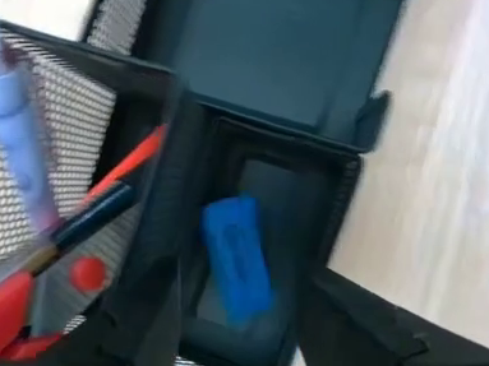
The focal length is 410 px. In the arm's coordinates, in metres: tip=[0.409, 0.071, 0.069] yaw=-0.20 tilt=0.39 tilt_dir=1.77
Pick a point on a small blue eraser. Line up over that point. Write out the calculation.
Small blue eraser: at (230, 216)
Where the gripper would land: (241, 243)
Gap right in the image ≈ -0.004 m
Gap up in the image ≈ 0.011 m
Image right, in the arm's axes = (cos(yaw), sin(yaw)) = (cos(-0.20), sin(-0.20)) = (0.980, -0.199)
Image up, in the arm's axes = (-sin(yaw), cos(yaw)) = (0.199, 0.980)
Move = gap right × image right + gap up × image up = -0.004 × (0.980, -0.199) + 0.011 × (0.199, 0.980) = (-0.002, 0.012) m
New position = tip + move = (0.409, 0.071) + (-0.002, 0.012) = (0.407, 0.083) m
Length of the move = √((-0.002)² + 0.012²) = 0.012 m
Already lined up (within 0.02 m)? 0.012 < 0.02, so yes
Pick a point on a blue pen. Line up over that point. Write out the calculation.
Blue pen: at (0, 70)
Where the gripper would land: (241, 243)
Gap right in the image ≈ -0.052 m
Gap up in the image ≈ 0.049 m
Image right, in the arm's axes = (cos(yaw), sin(yaw)) = (cos(-0.20), sin(-0.20)) = (0.980, -0.199)
Image up, in the arm's axes = (-sin(yaw), cos(yaw)) = (0.199, 0.980)
Move = gap right × image right + gap up × image up = -0.052 × (0.980, -0.199) + 0.049 × (0.199, 0.980) = (-0.041, 0.058) m
New position = tip + move = (0.409, 0.071) + (-0.041, 0.058) = (0.368, 0.129) m
Length of the move = √((-0.041)² + 0.058²) = 0.071 m
Already lined up (within 0.02 m)? 0.071 ≥ 0.02, so no
